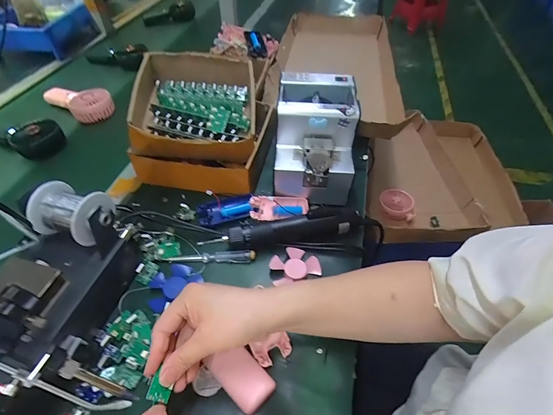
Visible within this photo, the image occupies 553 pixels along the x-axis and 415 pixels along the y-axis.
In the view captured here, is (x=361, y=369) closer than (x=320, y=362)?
No

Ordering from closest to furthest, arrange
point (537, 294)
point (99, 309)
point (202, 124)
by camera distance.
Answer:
1. point (537, 294)
2. point (99, 309)
3. point (202, 124)

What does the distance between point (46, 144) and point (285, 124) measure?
18.88 inches

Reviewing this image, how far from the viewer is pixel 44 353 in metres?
0.232

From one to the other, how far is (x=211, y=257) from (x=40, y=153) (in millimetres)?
434

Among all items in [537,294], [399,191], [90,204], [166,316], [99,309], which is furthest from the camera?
[399,191]

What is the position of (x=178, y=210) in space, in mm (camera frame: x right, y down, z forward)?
(-161, 5, 515)

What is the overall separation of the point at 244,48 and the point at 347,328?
633 mm

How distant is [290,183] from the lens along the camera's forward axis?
1.641ft

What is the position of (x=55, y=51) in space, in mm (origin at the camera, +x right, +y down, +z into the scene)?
(-583, -412, 825)

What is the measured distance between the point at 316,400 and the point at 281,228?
21.6 cm

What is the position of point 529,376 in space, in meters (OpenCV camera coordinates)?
(0.179, 0.119, 0.221)

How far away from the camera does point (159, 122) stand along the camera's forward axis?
0.537m

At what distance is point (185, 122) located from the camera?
0.540 meters

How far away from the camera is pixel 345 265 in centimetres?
46.8

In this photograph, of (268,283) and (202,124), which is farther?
(202,124)

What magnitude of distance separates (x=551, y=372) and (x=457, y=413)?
8.6cm

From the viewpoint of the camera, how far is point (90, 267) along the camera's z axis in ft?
1.231

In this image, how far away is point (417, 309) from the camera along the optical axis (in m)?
0.357

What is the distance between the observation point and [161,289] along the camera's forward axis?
0.420 metres

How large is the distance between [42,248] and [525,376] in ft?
1.634

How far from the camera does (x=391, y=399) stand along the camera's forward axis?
0.465 meters
